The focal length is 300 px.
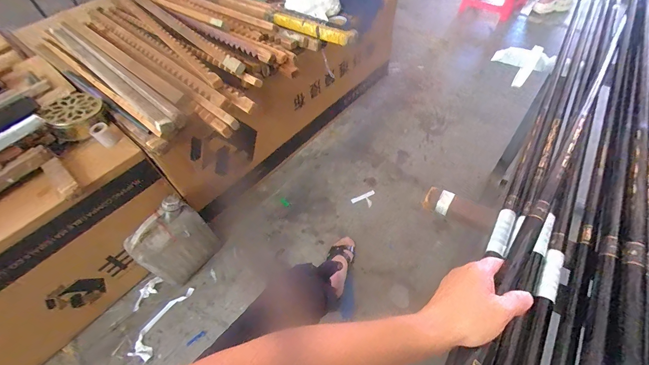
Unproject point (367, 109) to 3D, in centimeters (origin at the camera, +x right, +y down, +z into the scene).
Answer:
(20.9, -35.5, 143.7)

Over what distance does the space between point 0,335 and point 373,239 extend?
103.4cm

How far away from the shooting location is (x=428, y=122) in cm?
138.2

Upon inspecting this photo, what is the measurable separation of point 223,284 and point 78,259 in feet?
1.302

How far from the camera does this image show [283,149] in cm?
124.3

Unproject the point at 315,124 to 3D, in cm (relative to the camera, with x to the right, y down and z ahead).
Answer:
(-4.1, -25.8, 132.6)

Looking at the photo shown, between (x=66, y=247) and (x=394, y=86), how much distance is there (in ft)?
4.565

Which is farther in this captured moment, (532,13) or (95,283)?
(532,13)

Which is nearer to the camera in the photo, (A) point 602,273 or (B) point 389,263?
(A) point 602,273

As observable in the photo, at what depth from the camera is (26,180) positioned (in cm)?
71.6

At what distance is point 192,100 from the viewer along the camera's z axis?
764 mm

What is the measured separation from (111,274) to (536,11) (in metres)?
2.581

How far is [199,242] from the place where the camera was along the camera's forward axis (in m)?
0.914

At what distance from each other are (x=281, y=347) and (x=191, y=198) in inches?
32.43

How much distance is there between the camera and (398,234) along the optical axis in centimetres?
104.5

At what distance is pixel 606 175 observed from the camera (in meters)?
0.483

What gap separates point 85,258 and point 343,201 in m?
0.818

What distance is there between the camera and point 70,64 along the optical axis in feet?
4.023

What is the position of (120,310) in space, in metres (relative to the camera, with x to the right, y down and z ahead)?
(-0.645, 0.404, 0.938)

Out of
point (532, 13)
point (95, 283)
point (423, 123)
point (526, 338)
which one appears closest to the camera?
point (526, 338)

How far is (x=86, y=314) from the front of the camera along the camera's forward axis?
88.4cm

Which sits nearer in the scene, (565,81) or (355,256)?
(565,81)

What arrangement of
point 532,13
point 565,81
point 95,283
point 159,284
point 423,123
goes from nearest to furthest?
point 565,81 < point 95,283 < point 159,284 < point 423,123 < point 532,13
